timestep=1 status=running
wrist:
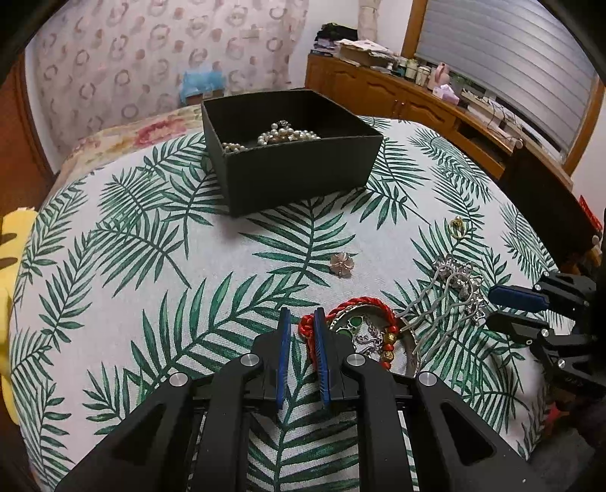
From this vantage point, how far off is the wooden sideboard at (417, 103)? Somewhere near 103.9 cm.
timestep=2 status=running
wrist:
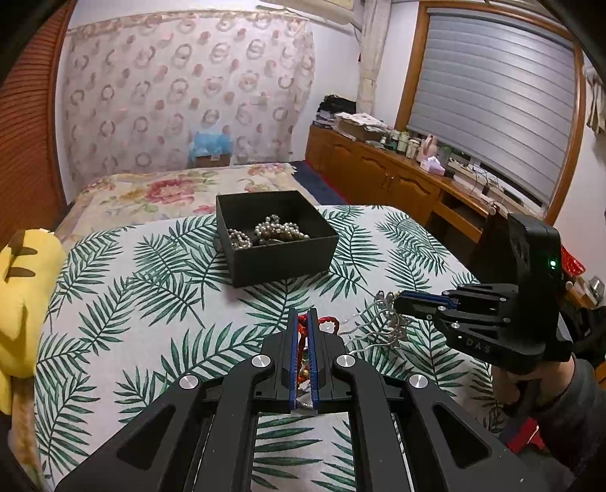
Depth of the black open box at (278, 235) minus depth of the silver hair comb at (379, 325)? My estimate is 7.7 cm.
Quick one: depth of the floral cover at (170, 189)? Approximately 102.5 cm.
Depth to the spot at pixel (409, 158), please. I'd say 156.7 cm.
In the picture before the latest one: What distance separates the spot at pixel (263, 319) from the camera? I'd say 12.9 cm.
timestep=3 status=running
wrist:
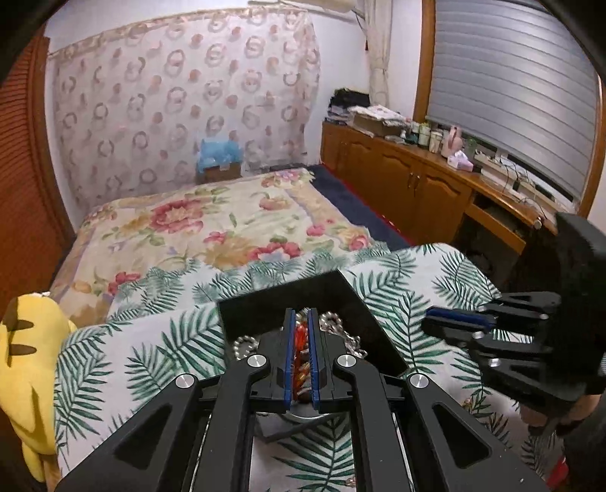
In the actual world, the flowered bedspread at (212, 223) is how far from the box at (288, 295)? About 79.2 cm, straight-line.
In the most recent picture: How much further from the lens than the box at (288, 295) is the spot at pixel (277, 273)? The gap is 44.7 cm.
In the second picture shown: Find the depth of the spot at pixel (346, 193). It's 189.3 cm away.
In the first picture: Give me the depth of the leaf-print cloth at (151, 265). It's 13.8 cm away.
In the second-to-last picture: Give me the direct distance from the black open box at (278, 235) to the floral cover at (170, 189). It comes to 100.1 cm.
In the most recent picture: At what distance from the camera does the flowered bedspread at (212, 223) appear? 91.2 cm, roughly.
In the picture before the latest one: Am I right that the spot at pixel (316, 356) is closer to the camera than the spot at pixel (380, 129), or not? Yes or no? yes
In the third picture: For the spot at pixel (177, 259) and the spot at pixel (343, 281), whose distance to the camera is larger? The spot at pixel (177, 259), I'd say.
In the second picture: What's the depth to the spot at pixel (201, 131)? The spot at pixel (201, 131) sits about 169.1 cm away.
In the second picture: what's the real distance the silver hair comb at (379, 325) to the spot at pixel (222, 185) They're about 111.7 cm apart.
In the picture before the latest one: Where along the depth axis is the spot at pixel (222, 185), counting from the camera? The depth is 113.4 cm.
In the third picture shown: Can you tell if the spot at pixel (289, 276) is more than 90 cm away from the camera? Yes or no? no
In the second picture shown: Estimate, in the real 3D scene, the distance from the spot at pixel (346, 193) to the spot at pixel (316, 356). That's roughly 193.9 cm.
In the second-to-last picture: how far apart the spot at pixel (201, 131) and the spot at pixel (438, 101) It's about 203.8 cm.
